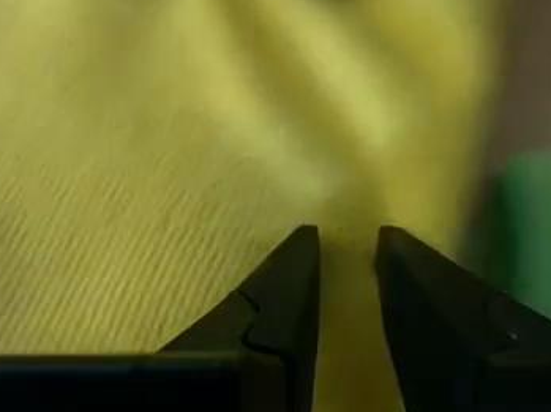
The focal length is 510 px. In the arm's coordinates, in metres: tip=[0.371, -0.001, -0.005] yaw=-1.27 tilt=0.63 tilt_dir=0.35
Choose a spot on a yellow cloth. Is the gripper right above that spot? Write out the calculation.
Yellow cloth: pixel (106, 100)
Going straight down, the gripper lands at: (355, 251)
Gap right in the picture ≈ -0.057 m
Gap up in the picture ≈ 0.035 m
Picture right, in the arm's axes = (cos(yaw), sin(yaw)) = (cos(-1.27), sin(-1.27)) = (0.296, -0.955)
Picture up, in the arm's axes = (-sin(yaw), cos(yaw)) = (0.955, 0.296)
Move = gap right · picture right + gap up · picture up = -0.057 · (0.296, -0.955) + 0.035 · (0.955, 0.296) = (0.017, 0.065) m
New position = tip + move = (0.371, -0.001) + (0.017, 0.065) = (0.388, 0.064) m
Distance to move = √(0.017² + 0.065²) = 0.067 m
Lined up (within 0.02 m)? 0.067 ≥ 0.02, so no
